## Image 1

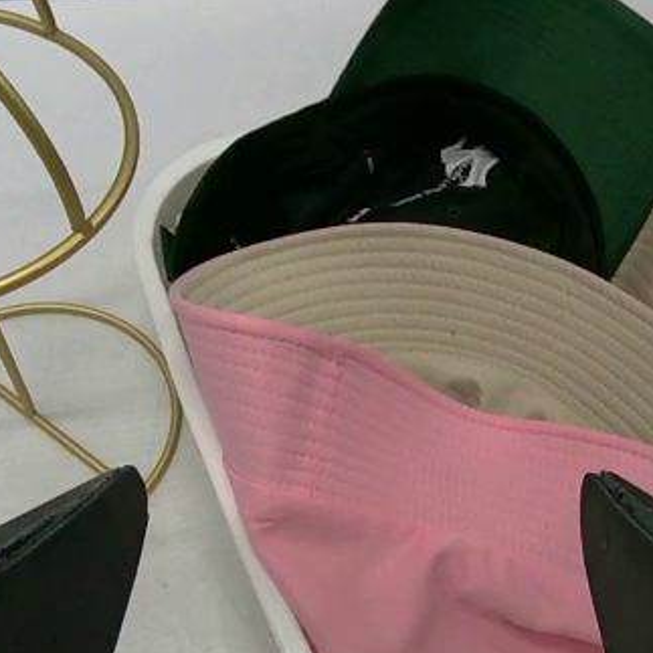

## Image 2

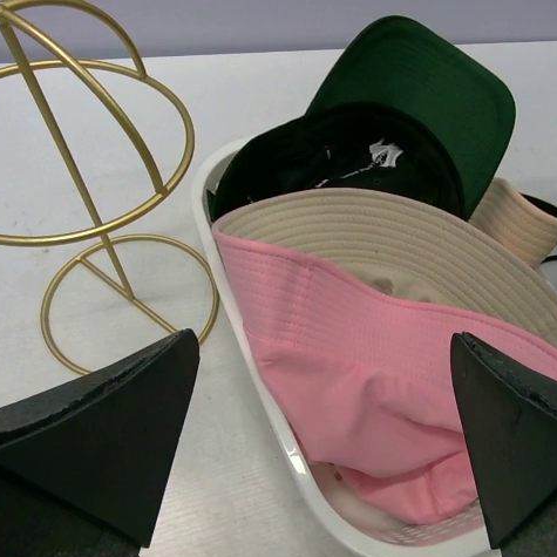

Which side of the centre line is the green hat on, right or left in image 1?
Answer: right
